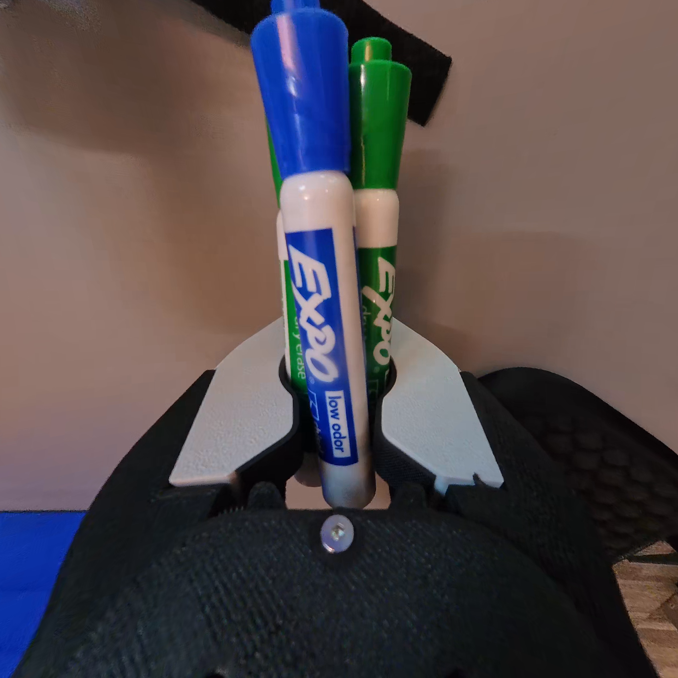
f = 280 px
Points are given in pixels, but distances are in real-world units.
Q1. Can you estimate how far the spot at <102, 129> is from the spot at <370, 180>?
A1. 4.8 inches

Q2. Tell me how far into the scene the spot at <331, 445> sits, measured from the camera.
A2. 3.2 inches

Q3. which is nearer, the spot at <102, 129> or the spot at <47, 447>
A3. the spot at <102, 129>

Q4. ok so the spot at <370, 180> and the spot at <592, 614>, which one is further away from the camera in this shot
A4. the spot at <370, 180>

Q5. Which is nearer to us in this shot, the spot at <43, 441> or the spot at <429, 256>?
A5. the spot at <429, 256>

Q6. Say how far the spot at <43, 441> is from the spot at <592, 614>.
A6. 10.7 inches

Q7. How far from the spot at <331, 445> is the spot at <429, 256>?
A7. 3.9 inches

